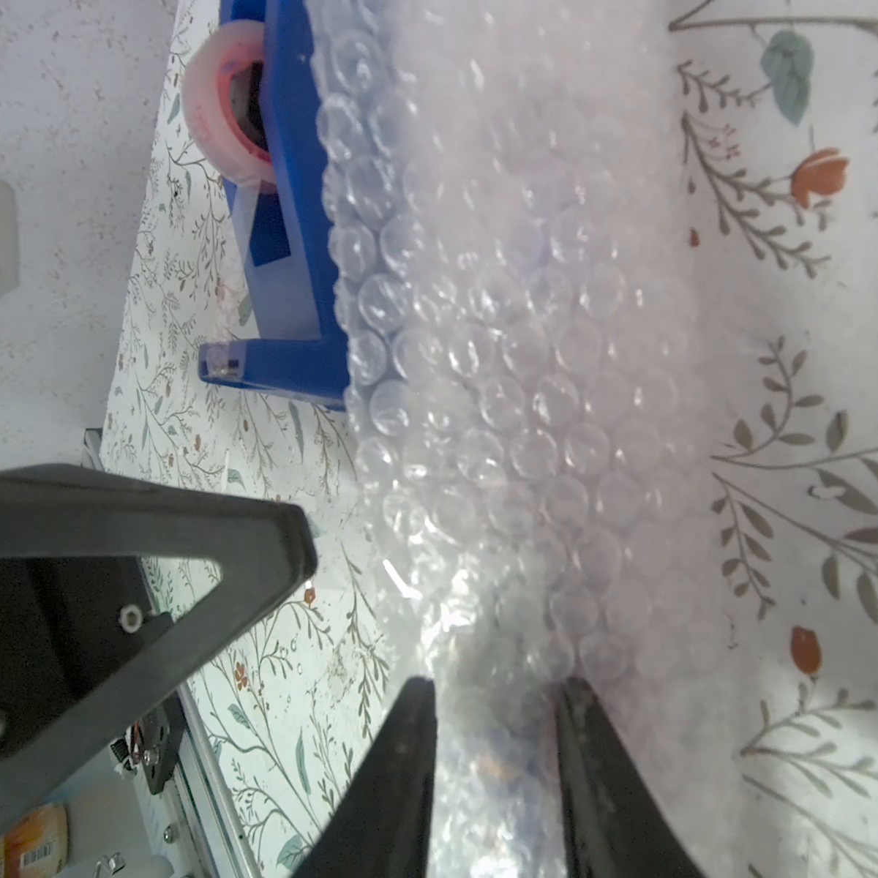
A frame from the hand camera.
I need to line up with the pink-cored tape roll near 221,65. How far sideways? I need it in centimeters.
Around 9.0 centimeters to the left.

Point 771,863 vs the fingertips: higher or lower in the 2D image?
In the 2D image, point 771,863 appears lower than the fingertips.

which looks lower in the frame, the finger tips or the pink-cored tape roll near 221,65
The finger tips are lower in the frame.

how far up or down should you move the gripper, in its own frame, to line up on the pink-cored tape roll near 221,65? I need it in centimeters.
Go 11.5 centimeters up.

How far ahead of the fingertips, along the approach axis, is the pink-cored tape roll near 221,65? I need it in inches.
Estimated 5.0 inches.

